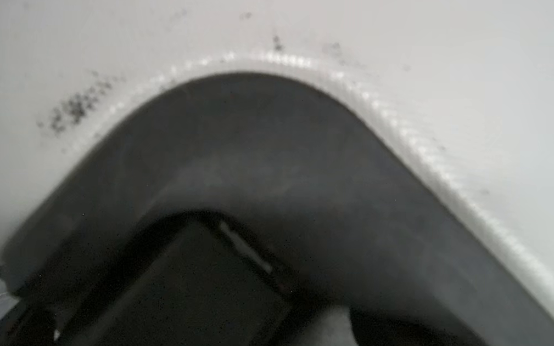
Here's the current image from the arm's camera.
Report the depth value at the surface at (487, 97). Looks like 64 mm.
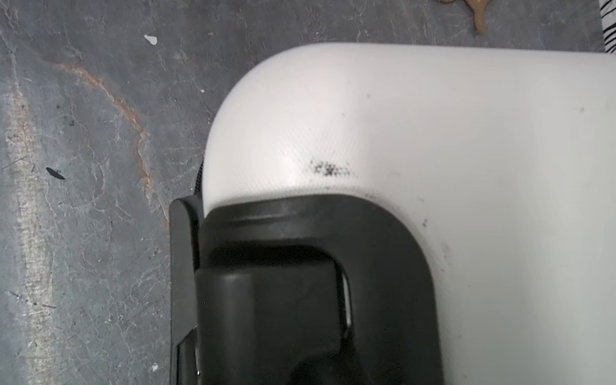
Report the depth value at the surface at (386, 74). Looks like 105 mm.
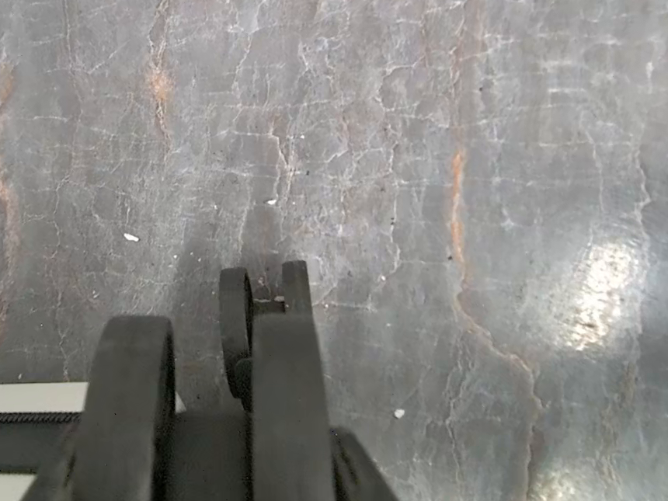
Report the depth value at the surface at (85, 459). Looks like 73 mm.
